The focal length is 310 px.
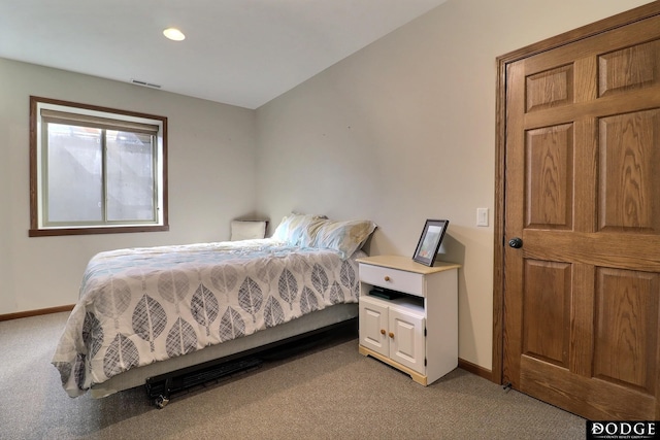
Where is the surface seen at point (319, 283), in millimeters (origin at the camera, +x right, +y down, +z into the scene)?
(-89, 523, 2543)

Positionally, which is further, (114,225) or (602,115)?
(114,225)

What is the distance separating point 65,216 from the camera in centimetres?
363

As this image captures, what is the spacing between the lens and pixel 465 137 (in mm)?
2189

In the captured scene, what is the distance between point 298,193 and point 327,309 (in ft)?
5.77

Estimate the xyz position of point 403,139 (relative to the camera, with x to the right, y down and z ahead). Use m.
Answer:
(0.62, -0.68, 2.62)

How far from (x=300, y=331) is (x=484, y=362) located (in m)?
1.34

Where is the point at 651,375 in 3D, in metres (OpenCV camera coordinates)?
(1.52, 0.74, 1.48)

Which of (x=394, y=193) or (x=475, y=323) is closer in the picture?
(x=475, y=323)

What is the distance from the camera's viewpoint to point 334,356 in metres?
2.46

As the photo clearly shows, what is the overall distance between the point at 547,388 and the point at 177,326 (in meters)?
2.21

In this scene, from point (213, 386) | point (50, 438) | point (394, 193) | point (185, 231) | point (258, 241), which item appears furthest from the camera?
point (185, 231)

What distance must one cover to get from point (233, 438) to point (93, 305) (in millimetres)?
1030

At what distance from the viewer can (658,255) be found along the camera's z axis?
1.46 metres

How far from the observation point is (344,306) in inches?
109

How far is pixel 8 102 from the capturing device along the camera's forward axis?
319 cm

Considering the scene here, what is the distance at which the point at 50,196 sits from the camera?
3523mm

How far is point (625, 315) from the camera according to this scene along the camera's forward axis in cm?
155

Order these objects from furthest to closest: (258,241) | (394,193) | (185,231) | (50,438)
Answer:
(185,231) > (258,241) > (394,193) > (50,438)

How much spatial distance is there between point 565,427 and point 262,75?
3.90m

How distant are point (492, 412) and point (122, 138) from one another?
4.71m

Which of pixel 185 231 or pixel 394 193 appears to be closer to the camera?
pixel 394 193

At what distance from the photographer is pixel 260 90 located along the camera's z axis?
4008mm
